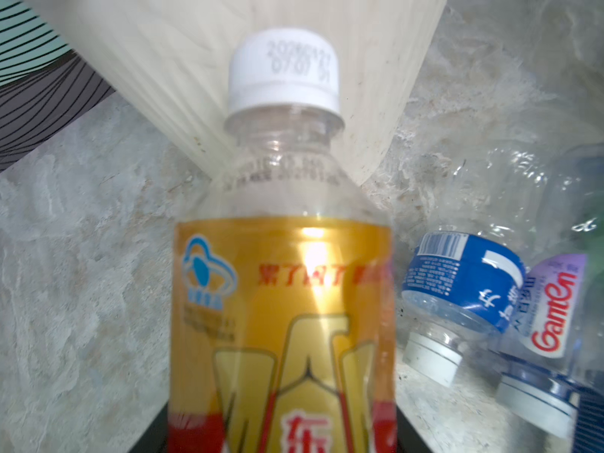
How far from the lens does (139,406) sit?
8.80 inches

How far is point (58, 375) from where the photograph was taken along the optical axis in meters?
0.24

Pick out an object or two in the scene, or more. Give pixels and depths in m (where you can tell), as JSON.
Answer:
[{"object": "white cap", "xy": [282, 71], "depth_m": 0.066}, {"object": "gold-labelled bottle", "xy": [281, 293]}]

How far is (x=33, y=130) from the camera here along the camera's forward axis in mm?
364

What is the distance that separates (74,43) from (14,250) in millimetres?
370

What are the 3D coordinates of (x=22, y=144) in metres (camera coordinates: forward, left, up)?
(0.367, 0.448, 0.124)

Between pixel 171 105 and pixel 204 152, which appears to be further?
pixel 204 152

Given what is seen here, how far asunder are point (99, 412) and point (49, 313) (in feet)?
0.42

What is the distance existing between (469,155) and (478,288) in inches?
5.66

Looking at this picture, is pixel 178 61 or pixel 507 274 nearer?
pixel 178 61

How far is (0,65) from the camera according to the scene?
11.73 inches

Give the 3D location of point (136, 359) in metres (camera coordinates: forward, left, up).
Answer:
(0.238, 0.168, -0.125)

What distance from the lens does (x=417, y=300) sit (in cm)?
18.2

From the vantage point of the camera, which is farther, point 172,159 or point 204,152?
point 172,159

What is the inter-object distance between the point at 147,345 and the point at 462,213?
32.1cm

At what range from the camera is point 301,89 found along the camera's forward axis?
0.07 m

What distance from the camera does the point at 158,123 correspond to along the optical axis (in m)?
0.15

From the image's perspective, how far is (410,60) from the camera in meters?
0.15
